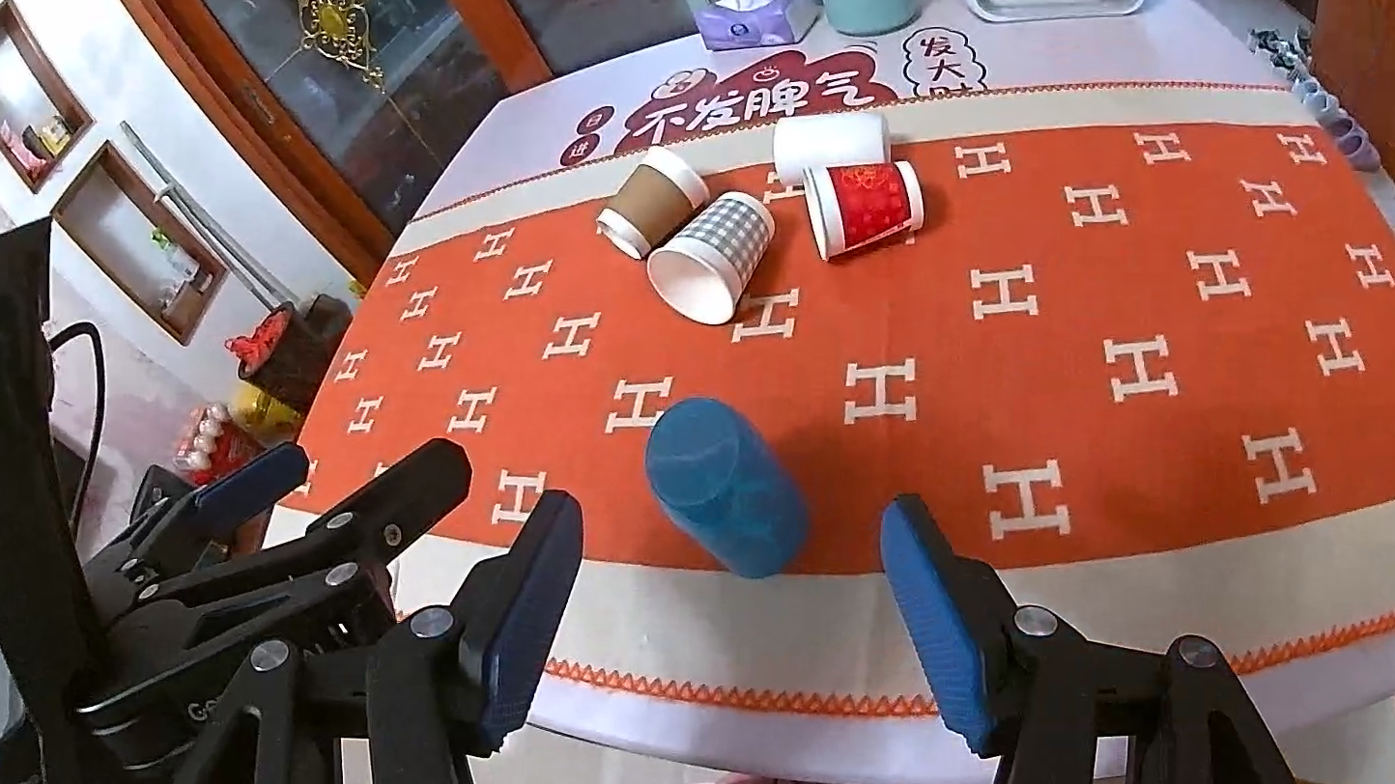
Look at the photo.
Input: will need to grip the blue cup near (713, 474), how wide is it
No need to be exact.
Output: 58 mm
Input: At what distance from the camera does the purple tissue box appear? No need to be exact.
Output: 682 mm
